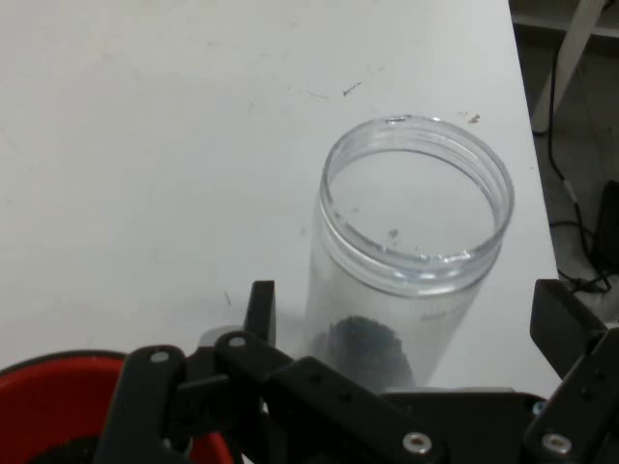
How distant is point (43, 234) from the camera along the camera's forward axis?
1.242ft

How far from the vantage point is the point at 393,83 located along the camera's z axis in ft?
1.558

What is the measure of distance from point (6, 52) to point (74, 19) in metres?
0.064

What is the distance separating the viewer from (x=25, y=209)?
39.0 cm

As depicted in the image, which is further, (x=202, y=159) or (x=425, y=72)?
(x=425, y=72)

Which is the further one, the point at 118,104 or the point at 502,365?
the point at 118,104

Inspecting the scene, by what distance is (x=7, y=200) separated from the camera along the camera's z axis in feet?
1.289

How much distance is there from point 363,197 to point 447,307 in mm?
47

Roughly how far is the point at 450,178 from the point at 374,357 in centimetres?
7.0

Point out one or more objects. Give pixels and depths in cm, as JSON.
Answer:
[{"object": "jar", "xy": [411, 242], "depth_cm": 20.7}, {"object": "bowl", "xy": [58, 382], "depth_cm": 26.8}]

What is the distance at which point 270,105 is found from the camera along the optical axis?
0.455 meters

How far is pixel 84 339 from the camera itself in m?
0.337

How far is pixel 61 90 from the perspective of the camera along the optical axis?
1.498 feet

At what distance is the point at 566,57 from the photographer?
3.447 feet

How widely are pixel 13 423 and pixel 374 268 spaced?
0.198 m

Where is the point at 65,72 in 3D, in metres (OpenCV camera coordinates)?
(-0.195, -0.127, 0.470)

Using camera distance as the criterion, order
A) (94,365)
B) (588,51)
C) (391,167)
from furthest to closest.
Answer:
(588,51) → (94,365) → (391,167)

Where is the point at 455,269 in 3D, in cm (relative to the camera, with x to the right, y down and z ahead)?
(4.2, 1.1, 17.2)
